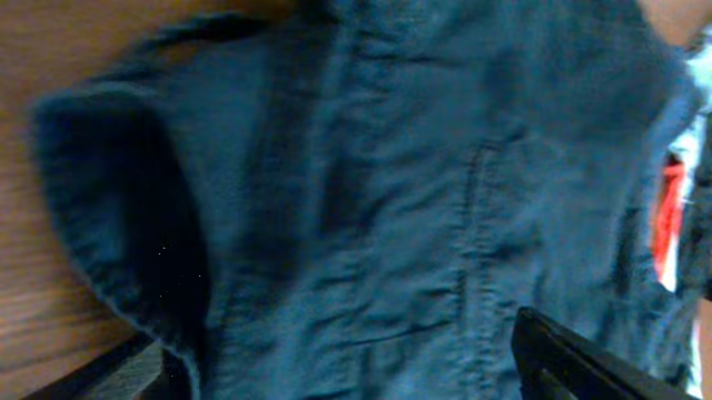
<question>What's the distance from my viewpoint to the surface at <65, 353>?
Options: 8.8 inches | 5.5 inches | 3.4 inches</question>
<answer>3.4 inches</answer>
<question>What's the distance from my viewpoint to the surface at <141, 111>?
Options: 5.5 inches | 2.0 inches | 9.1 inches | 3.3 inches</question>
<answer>3.3 inches</answer>
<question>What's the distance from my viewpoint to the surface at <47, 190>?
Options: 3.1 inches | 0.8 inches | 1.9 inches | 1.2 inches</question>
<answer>3.1 inches</answer>
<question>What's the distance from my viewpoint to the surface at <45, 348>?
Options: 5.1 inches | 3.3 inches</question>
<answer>3.3 inches</answer>
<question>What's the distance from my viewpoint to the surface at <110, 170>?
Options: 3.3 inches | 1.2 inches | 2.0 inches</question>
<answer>3.3 inches</answer>
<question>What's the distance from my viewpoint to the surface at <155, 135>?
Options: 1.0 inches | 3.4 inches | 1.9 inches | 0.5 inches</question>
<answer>3.4 inches</answer>
